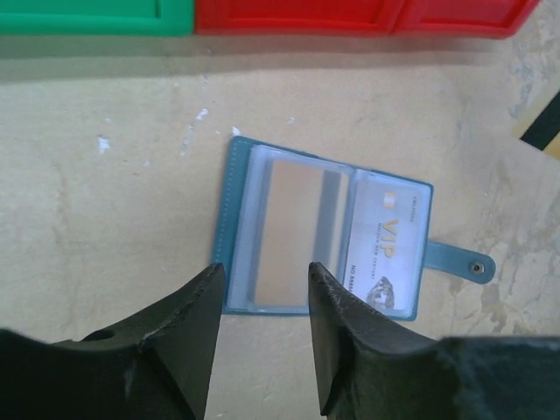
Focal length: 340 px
<question>Tap the VIP card at (385, 254) on its right side, camera view. Does the VIP card at (385, 254) end up closer or farther, relative to the tan card at (293, 231)?
A) farther
B) closer</question>
<answer>B</answer>
<question>Suppose the VIP card at (385, 254) is to be moved into the tan card at (293, 231)'s column of the photo. Is the needed shift toward the right?
A) yes
B) no</question>
<answer>B</answer>
